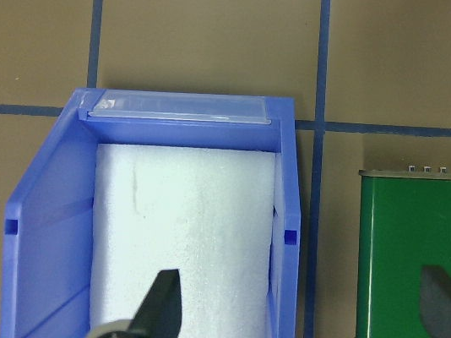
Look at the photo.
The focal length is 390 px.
The white foam at <188, 210> left of the gripper?
A) Yes
B) No
=> A
fingertips to the white foam at <188, 210>, forward component along the gripper's pointing direction only?
A) 13 centimetres
B) 21 centimetres
=> B
